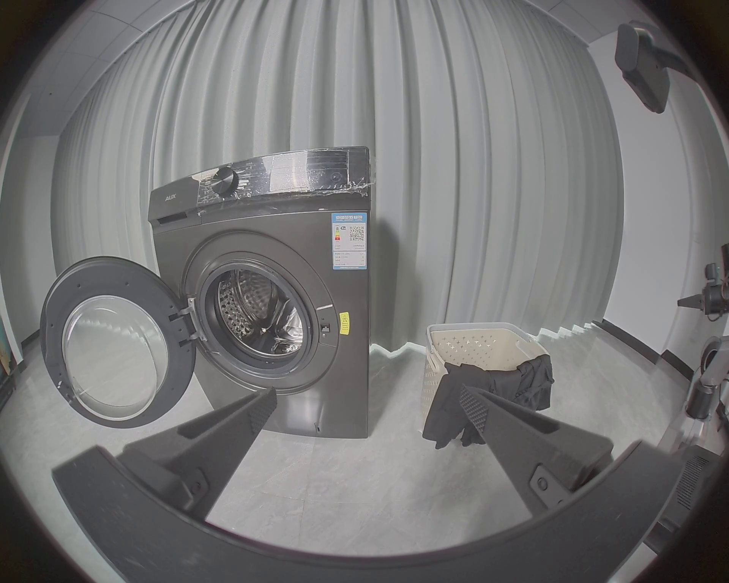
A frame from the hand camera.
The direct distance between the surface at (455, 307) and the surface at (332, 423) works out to 0.862 m.
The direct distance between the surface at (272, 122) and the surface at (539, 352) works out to 1.423 m.
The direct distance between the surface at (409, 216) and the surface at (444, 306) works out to 0.502 m.
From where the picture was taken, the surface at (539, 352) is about 0.504 m away.
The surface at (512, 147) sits 0.735 m from the camera.
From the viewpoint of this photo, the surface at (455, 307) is 1.058 m away.
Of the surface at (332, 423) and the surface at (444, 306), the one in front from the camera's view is the surface at (332, 423).
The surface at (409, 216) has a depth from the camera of 0.882 m.
